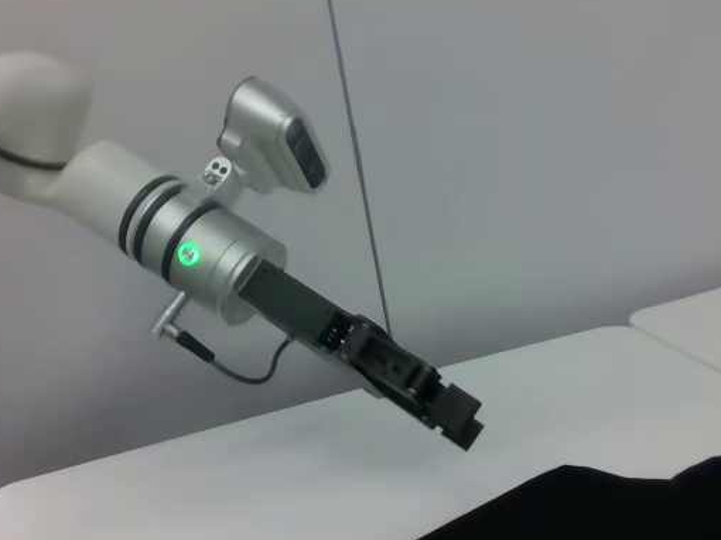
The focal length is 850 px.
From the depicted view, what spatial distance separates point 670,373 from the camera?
0.686m

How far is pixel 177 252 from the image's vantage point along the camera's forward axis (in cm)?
49.9

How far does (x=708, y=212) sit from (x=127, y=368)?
22.79 inches

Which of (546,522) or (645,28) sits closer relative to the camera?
(546,522)

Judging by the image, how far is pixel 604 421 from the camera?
630mm

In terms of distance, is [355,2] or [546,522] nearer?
[546,522]

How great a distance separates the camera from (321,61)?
0.750m

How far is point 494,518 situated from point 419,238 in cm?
33.9

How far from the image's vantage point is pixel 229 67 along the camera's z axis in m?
0.741

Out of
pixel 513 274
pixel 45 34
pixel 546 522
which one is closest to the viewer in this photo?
pixel 546 522

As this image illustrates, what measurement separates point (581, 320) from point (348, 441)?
0.312m

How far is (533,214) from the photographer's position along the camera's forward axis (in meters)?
0.822

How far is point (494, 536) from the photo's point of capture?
1.679 ft

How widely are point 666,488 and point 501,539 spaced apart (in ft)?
0.358

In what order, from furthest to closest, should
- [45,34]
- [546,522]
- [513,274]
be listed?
[513,274] > [45,34] > [546,522]

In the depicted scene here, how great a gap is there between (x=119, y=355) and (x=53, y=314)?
70 mm

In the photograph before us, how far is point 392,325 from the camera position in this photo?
2.743 feet

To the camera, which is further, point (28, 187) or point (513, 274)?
point (513, 274)

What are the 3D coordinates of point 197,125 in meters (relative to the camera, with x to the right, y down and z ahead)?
(-0.143, -0.127, 0.751)

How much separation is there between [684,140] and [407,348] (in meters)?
0.328

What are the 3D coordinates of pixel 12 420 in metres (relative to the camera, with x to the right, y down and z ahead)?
(-0.326, 0.141, 0.800)

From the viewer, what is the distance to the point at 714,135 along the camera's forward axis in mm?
823

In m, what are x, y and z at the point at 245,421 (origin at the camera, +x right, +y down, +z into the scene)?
(-0.100, 0.132, 0.742)
